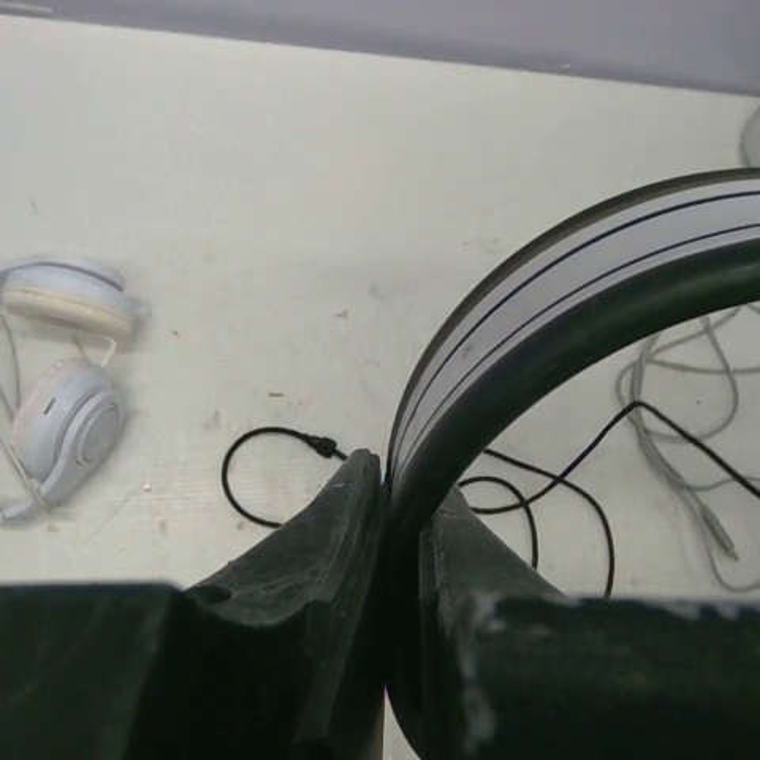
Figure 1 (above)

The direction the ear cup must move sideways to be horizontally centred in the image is right.
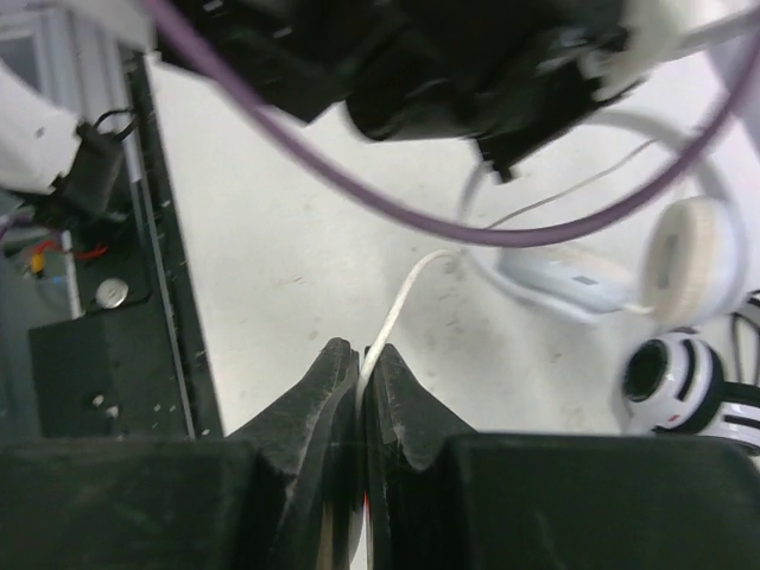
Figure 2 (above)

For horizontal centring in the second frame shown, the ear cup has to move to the left.
